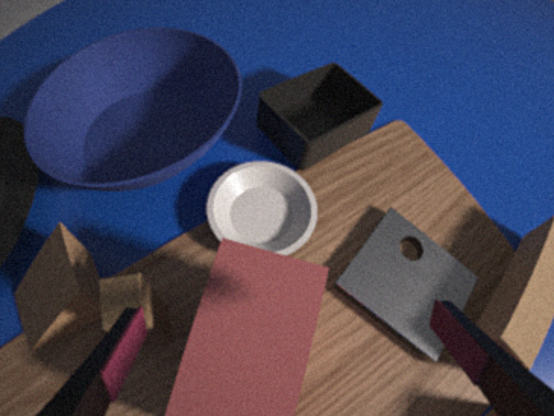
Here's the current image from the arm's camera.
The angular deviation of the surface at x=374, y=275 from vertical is 90°.
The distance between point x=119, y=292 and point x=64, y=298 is 5.3 centimeters.
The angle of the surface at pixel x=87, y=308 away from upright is 0°.
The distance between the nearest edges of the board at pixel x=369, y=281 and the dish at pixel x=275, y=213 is 3.2 centimeters.
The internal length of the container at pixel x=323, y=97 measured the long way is 8.2 centimeters.
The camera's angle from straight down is 29°.
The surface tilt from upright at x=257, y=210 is 90°.
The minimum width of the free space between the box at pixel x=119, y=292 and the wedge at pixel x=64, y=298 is 1.8 centimeters.
